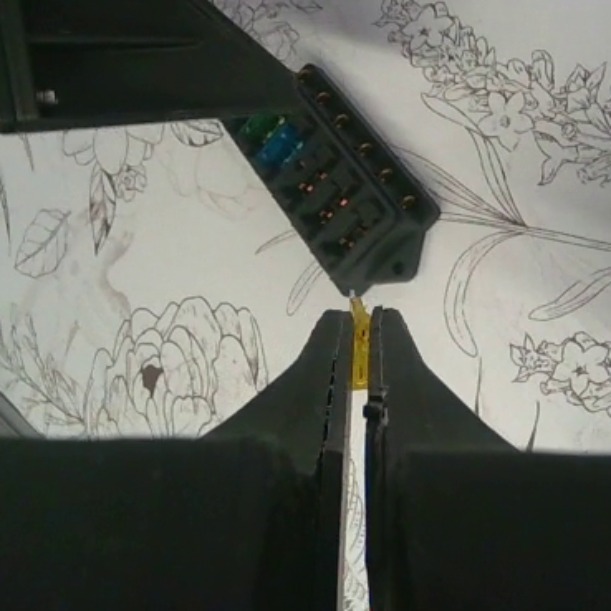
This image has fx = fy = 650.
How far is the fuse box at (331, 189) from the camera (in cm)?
25.9
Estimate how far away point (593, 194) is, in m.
0.225
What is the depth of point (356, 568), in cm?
11.1
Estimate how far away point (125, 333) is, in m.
0.342
